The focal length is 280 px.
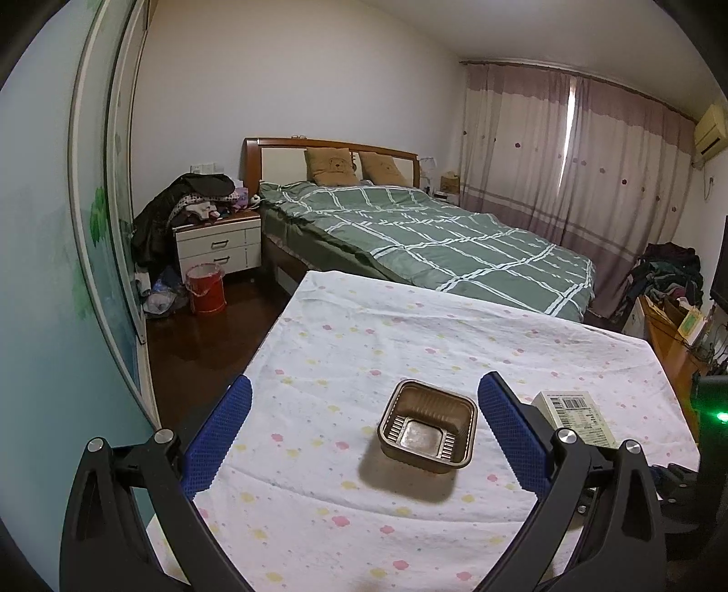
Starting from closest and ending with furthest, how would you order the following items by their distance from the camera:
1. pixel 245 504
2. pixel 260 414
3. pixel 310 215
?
pixel 245 504
pixel 260 414
pixel 310 215

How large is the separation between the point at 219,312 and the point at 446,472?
5.577 feet

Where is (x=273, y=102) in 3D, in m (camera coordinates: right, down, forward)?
(-0.693, -1.566, 1.734)

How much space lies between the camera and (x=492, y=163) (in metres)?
2.793

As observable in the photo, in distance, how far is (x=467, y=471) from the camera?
0.177m

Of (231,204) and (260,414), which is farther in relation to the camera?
(231,204)

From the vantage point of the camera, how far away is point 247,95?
1582 mm

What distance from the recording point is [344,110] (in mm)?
2135

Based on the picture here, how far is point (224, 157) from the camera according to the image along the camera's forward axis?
5.657 feet

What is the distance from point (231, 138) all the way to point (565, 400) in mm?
2301

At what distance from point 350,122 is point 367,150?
34.0 centimetres

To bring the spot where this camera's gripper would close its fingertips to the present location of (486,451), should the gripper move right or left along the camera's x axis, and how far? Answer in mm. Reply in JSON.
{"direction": "right", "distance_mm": 105}

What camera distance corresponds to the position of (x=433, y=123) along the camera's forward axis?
2829mm

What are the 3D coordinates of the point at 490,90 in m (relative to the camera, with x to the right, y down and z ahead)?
(1.597, -2.591, 2.451)

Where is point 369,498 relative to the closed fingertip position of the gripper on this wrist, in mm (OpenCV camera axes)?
(6, 100, 26)

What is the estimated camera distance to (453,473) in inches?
6.91

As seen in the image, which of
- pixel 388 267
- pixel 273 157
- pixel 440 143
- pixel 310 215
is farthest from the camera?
pixel 440 143

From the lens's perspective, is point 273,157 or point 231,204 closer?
point 231,204

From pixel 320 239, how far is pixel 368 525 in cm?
131.4

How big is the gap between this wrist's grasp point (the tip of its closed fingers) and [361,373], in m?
0.140

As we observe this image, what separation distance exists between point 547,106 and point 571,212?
1.261 meters

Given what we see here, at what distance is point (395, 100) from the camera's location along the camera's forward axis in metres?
2.379

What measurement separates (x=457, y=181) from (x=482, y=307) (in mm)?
3412

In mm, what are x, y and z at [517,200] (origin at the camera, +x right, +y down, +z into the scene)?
(1790, -1145, 2704)

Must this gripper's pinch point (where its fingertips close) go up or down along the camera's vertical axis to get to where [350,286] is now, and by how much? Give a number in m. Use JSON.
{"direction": "up", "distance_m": 0.054}

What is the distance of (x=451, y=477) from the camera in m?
0.173

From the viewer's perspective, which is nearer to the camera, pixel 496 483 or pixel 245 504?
pixel 245 504
